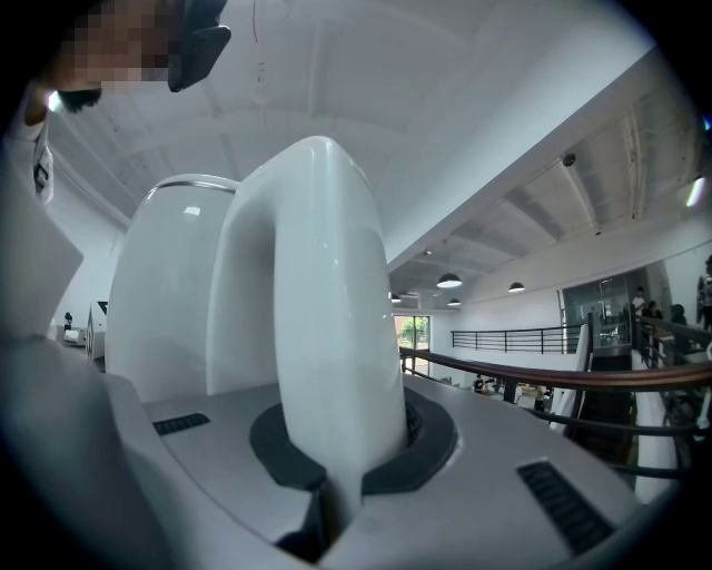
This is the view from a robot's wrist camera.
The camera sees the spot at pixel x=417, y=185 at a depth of 186 cm.
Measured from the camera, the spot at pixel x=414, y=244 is 193 cm away.
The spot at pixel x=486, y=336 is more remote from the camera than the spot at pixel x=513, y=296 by 120 cm.
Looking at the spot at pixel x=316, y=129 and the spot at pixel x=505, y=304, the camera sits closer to the spot at pixel x=316, y=129.
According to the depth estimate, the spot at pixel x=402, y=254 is 224 cm from the camera.
